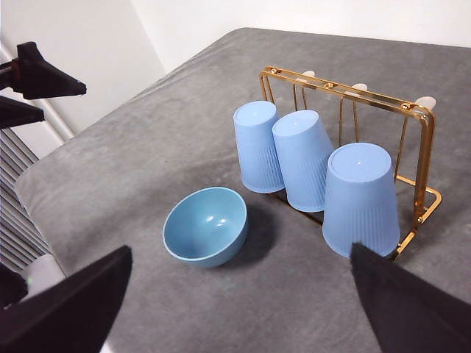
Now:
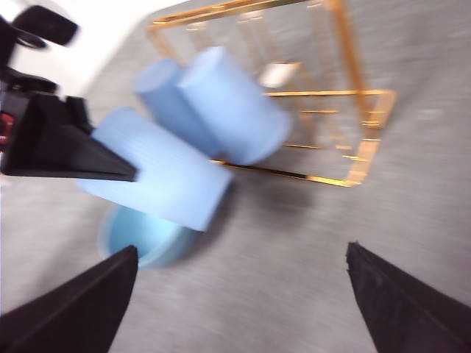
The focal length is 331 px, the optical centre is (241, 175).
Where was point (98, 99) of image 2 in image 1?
[178, 93]
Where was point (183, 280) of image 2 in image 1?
[217, 285]
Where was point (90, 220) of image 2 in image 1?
[146, 200]
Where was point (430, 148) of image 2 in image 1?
[461, 259]
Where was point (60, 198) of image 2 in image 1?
[123, 170]
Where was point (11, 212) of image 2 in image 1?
[75, 165]
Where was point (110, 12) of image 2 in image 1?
[210, 15]
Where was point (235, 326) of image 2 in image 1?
[251, 341]
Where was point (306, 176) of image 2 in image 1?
hidden
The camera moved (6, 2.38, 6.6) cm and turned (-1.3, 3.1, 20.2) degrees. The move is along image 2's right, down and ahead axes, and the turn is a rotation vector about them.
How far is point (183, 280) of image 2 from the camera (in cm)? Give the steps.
Match in image 1: (217, 285)
Lens distortion: small
With the camera's turn undone = (217, 285) rotated by (1.3, -3.1, -20.2) degrees = (238, 282)
Parallax in x = 238 - 183 = 55 px
Pixels from centre = 238 - 241 = -3 px
Depth = (focal length * move right - pixels from centre * move ahead) / parallax = (331 * 6 - (-3) * 6.6) / 55 = (1986 - (-19.8)) / 55 = 2005.8 / 55 = 36.5 cm
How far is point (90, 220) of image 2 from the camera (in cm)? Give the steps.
Match in image 1: (146, 200)
Lens distortion: small
With the camera's turn undone = (146, 200) rotated by (1.3, -3.1, -20.2) degrees = (140, 228)
Parallax in x = 140 - 90 = 50 px
Pixels from centre = 140 - 241 = -101 px
Depth = (focal length * move right - pixels from centre * move ahead) / parallax = (331 * 6 - (-101) * 6.6) / 50 = (1986 - (-666.6)) / 50 = 2652.6 / 50 = 53.1 cm
